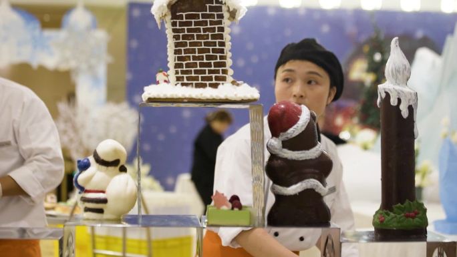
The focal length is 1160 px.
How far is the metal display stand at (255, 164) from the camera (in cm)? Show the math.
Endpoints: (136, 164), (264, 164)
Physical size ≈ 22.4 cm
Apparent size = 264 - 136 = 128 px
Depth = focal length × physical size / apparent size = 1160 × 22.4 / 128 = 203.0 cm
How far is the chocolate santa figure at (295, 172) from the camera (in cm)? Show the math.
Endpoints: (299, 104), (299, 227)
Physical size ≈ 21.5 cm
Apparent size = 227 - 104 = 123 px
Depth = focal length × physical size / apparent size = 1160 × 21.5 / 123 = 202.8 cm
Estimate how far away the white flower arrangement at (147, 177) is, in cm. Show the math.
Endpoints: (134, 158), (159, 191)
Physical size ≈ 19.3 cm
Apparent size = √((159 - 134)² + (191 - 158)²) = 41 px
Depth = focal length × physical size / apparent size = 1160 × 19.3 / 41 = 546.0 cm
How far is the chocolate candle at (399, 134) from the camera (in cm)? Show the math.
Endpoints: (397, 37), (397, 204)
Physical size ≈ 29.6 cm
Apparent size = 204 - 37 = 167 px
Depth = focal length × physical size / apparent size = 1160 × 29.6 / 167 = 205.6 cm
